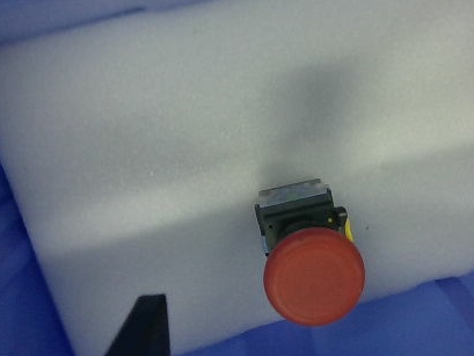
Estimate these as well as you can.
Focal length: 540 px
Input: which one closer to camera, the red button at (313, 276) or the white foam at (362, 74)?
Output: The red button.
